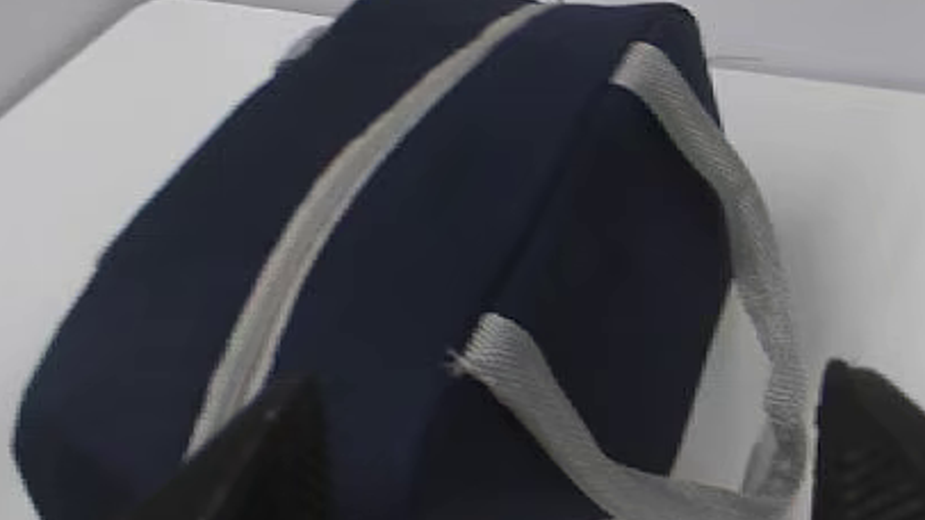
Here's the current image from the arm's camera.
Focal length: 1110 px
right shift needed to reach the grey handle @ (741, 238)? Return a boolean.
true
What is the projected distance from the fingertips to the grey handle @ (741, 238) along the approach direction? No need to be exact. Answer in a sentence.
Looking down the gripper's axis, the fingertips are behind the grey handle @ (741, 238) by 9 inches.
